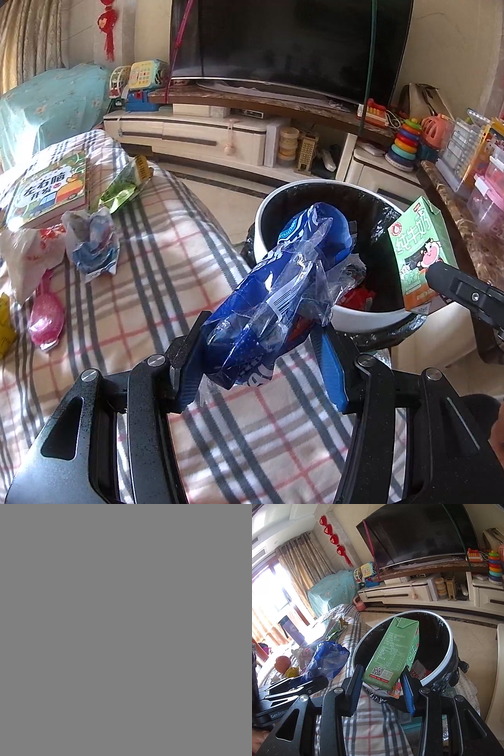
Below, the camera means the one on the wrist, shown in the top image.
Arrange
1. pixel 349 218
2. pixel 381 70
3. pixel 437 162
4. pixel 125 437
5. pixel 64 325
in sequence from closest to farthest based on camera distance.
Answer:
pixel 125 437 → pixel 64 325 → pixel 349 218 → pixel 437 162 → pixel 381 70

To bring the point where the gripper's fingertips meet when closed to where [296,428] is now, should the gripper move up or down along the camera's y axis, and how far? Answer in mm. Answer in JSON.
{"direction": "down", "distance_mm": 84}

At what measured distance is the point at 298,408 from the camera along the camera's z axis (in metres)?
0.139

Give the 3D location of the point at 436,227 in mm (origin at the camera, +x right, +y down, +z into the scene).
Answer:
(138, -19, 140)

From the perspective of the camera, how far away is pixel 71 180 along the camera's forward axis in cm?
27.2

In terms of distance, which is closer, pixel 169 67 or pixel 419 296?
pixel 419 296

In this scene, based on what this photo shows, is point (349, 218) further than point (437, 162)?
No

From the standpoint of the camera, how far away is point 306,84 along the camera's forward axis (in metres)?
0.921

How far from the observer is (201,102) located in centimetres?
99.0

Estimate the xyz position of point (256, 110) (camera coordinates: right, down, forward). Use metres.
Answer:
(0.015, -0.639, 0.953)

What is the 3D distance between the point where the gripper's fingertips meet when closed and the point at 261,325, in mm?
38

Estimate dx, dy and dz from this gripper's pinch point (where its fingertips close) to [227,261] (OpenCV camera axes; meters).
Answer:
(-0.026, -0.028, 0.087)

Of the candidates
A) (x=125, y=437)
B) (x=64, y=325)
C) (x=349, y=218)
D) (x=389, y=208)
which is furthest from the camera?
(x=349, y=218)

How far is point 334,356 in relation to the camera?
78 mm

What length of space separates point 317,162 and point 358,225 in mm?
954

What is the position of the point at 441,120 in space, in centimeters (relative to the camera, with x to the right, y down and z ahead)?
(78.9, -55.8, 64.8)

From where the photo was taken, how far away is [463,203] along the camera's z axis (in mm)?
444

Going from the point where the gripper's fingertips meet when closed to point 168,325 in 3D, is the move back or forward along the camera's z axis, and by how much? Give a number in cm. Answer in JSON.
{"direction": "forward", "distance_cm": 4.8}

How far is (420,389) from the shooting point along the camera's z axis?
0.182 feet

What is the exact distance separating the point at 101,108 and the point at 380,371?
1.859 m

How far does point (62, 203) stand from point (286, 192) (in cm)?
29.0

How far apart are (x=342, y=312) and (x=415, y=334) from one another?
0.584 metres

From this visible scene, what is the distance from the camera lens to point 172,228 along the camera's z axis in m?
0.242

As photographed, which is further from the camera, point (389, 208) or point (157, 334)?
point (389, 208)

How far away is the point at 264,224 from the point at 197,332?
0.162 metres

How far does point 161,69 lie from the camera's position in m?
1.075

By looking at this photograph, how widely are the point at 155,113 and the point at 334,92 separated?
0.966m
